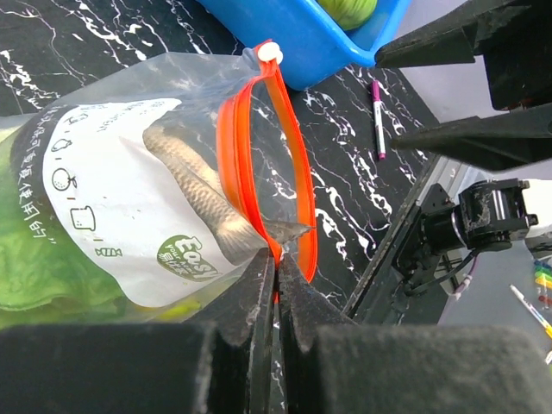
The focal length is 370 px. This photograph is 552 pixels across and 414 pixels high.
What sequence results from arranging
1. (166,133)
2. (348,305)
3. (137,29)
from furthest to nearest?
(348,305)
(137,29)
(166,133)

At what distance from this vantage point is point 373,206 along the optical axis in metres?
0.530

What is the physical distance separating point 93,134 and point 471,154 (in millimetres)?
200

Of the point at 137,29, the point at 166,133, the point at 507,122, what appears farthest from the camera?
the point at 137,29

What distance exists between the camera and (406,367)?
0.101 feet

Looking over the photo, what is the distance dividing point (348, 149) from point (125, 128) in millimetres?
429

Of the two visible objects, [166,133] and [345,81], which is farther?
[345,81]

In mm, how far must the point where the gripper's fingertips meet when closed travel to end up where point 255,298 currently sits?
57

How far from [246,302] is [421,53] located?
182mm

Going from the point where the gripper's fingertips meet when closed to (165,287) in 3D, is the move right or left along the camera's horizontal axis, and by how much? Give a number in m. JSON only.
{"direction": "left", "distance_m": 0.043}

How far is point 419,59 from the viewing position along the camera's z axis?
0.211 metres

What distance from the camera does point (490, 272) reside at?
2.110 ft

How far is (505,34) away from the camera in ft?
0.655

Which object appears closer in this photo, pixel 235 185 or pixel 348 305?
pixel 235 185

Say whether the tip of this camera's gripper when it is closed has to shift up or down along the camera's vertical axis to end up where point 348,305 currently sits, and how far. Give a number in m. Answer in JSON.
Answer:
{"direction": "down", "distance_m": 0.100}

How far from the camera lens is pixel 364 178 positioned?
0.538 m

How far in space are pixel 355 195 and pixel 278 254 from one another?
0.399 meters

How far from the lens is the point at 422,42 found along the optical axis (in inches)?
7.87

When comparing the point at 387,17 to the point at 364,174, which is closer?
the point at 387,17

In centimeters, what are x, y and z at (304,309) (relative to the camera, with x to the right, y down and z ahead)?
(0.6, 2.3, 8.5)

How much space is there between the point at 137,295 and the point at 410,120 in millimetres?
606

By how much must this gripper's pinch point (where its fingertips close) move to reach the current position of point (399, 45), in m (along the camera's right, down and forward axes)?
(0.068, -0.109, 0.055)

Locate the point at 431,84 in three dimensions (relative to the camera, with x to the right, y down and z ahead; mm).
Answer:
(291, -228, 691)

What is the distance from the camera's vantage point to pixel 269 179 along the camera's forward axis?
0.444 meters

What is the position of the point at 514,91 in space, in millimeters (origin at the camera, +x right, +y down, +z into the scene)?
(140, -68, 215)

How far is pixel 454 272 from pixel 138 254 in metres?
0.452

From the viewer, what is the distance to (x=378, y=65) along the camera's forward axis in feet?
0.707
